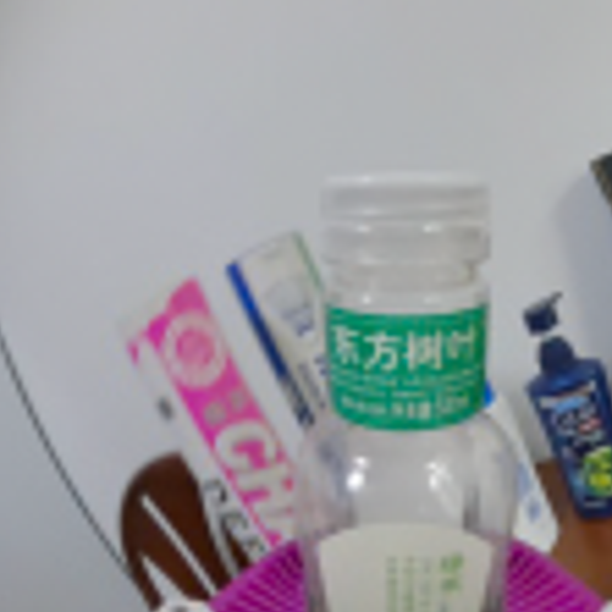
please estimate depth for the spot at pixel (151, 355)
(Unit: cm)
30.0 centimetres
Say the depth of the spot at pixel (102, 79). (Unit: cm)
78.7 centimetres
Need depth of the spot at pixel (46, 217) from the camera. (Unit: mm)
929 millimetres
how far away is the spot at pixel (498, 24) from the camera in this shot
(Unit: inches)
19.2 inches
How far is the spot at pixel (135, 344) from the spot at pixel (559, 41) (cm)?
55.6 centimetres
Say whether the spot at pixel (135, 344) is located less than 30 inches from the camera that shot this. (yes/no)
yes
